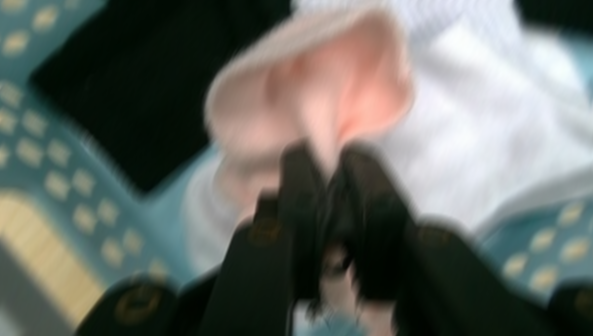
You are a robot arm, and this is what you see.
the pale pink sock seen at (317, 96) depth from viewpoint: 4.3 inches
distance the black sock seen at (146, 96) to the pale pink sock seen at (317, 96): 3.3 inches
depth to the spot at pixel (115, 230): 5.3 inches
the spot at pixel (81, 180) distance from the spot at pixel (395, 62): 4.7 inches
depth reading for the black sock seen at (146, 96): 6.0 inches
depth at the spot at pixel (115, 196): 6.0 inches
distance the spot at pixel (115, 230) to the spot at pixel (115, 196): 0.9 inches
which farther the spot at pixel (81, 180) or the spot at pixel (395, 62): the spot at pixel (81, 180)
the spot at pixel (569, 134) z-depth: 5.3 inches
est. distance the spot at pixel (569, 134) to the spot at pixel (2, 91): 8.3 inches
